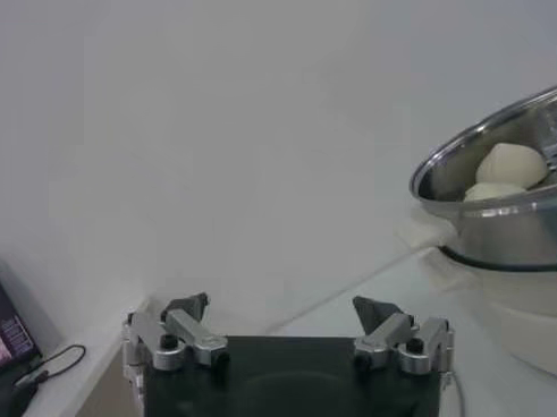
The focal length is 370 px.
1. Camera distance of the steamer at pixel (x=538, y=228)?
~30.6 cm.
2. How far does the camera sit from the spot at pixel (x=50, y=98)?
~67.9 cm.
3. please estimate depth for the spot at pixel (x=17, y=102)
~68.0 cm.
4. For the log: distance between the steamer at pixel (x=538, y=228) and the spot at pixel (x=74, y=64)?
~74.0 cm.
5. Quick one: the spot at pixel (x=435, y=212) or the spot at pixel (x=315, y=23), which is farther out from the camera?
The spot at pixel (x=315, y=23).
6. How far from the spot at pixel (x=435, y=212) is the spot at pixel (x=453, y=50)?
~41.9 cm.
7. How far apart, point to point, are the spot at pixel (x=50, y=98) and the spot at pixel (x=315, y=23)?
~50.5 cm.
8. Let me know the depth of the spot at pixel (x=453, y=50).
~66.2 cm.
